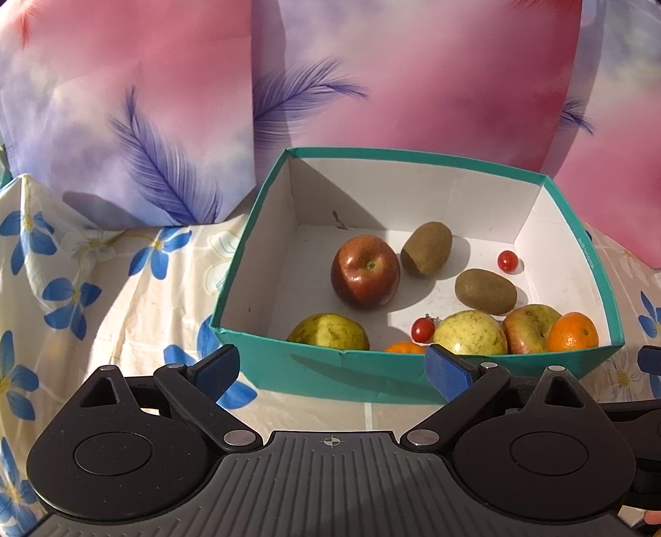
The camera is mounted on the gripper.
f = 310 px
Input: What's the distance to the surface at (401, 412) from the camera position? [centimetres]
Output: It's roughly 23.2 cm from the lens.
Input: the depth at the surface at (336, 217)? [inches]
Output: Depth: 14.0 in.
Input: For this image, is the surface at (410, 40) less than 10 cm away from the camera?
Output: Nope.
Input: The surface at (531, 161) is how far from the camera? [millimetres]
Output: Maybe 343 mm.
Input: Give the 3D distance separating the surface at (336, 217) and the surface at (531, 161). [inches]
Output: About 11.1 in apart.
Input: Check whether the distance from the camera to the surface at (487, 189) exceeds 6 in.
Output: Yep.
